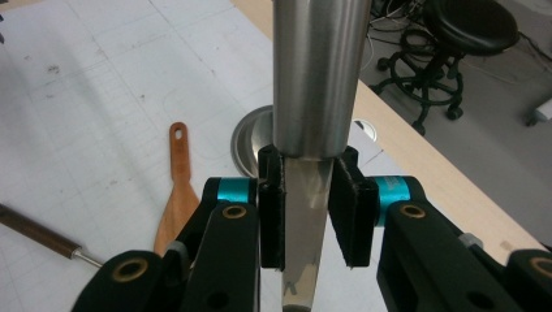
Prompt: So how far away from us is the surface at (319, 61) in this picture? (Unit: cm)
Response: Roughly 7.6 cm from the viewpoint.

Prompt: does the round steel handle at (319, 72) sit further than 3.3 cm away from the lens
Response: yep

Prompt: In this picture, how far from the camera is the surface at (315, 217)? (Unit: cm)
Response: About 9.9 cm.

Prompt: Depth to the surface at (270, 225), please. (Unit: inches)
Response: Estimated at 3.1 in.

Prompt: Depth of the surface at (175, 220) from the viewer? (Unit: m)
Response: The surface at (175, 220) sits about 0.348 m away.

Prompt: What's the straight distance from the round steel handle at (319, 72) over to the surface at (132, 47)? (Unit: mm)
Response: Straight line: 513 mm.

